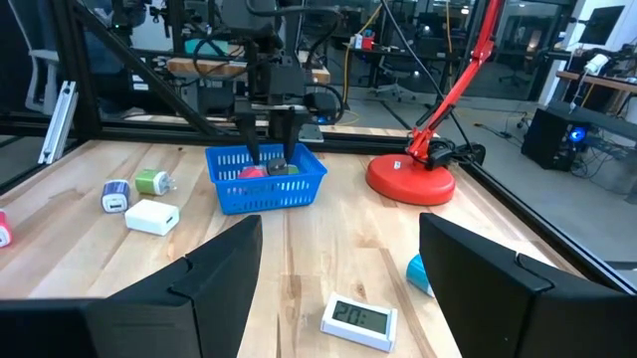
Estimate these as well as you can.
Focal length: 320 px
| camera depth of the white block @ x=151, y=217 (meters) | 0.375 |
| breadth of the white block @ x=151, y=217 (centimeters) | 3.6 |
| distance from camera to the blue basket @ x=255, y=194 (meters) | 0.417 |
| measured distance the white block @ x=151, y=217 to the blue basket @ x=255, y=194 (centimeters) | 12.3 |
